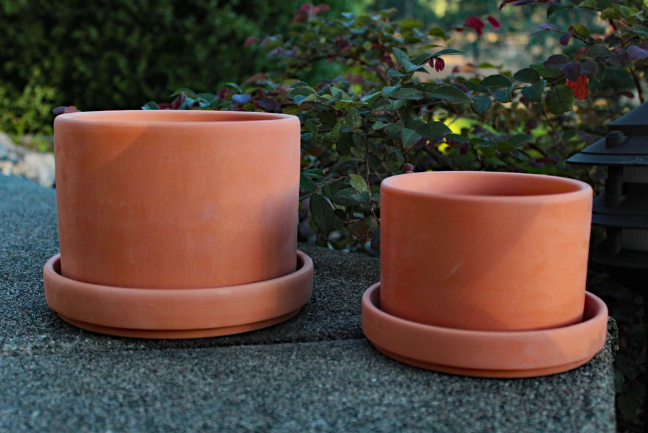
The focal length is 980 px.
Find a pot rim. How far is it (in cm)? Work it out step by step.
Location: (172, 117)
Endpoints: (56, 117), (297, 117)
Apparent size = 297 − 56 = 241 px
Actual size ≈ 17.8 cm
Depth = focal length × actual size / apparent size = 980 × 17.8 / 241 = 72.4 cm
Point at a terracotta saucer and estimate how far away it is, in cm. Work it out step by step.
Location: (177, 305)
Endpoints: (50, 307), (309, 298)
Apparent size = √((309 − 50)² + (307 − 298)²) = 259 px
Actual size ≈ 16.7 cm
Depth = focal length × actual size / apparent size = 980 × 16.7 / 259 = 63.2 cm
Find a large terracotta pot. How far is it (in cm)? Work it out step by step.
Location: (176, 221)
Endpoints: (59, 225), (297, 219)
Apparent size = √((297 − 59)² + (225 − 219)²) = 238 px
Actual size ≈ 15.2 cm
Depth = focal length × actual size / apparent size = 980 × 15.2 / 238 = 62.6 cm
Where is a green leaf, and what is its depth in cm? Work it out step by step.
Location: (450, 94)
Endpoints: (429, 92), (469, 98)
Apparent size = √((469 − 429)² + (98 − 92)²) = 40 px
Actual size ≈ 3.1 cm
Depth = focal length × actual size / apparent size = 980 × 3.1 / 40 = 76.0 cm
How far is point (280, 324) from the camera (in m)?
0.669
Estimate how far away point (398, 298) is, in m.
0.602
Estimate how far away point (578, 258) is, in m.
0.583
